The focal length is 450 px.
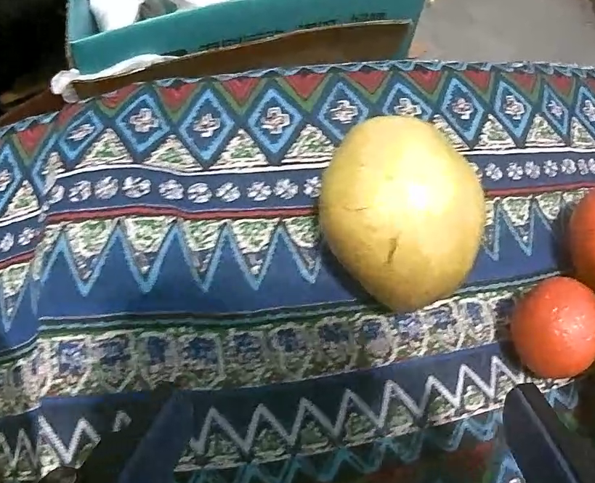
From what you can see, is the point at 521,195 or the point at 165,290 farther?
the point at 521,195

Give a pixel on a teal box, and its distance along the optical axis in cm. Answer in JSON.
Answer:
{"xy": [247, 15], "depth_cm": 35.0}

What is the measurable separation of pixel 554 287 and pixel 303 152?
0.451ft

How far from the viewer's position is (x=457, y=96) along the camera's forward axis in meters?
0.240

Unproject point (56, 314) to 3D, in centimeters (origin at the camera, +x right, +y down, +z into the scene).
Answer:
(-9.9, 2.8, 16.1)

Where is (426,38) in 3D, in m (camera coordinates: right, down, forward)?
(0.282, -0.466, 0.908)

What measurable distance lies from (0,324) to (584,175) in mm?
344

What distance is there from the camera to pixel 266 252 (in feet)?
0.652

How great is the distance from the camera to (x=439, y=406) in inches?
6.77

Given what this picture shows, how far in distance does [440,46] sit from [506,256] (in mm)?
837

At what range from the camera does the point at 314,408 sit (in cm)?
16.6

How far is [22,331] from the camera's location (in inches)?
7.15

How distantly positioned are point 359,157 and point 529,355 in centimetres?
10.8

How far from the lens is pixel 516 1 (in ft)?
3.490

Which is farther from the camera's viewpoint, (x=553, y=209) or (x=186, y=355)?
(x=553, y=209)

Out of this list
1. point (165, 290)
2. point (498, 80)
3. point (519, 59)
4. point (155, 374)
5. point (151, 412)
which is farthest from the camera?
point (519, 59)

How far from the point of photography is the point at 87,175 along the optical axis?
0.192 m

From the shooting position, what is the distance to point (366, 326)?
188 mm
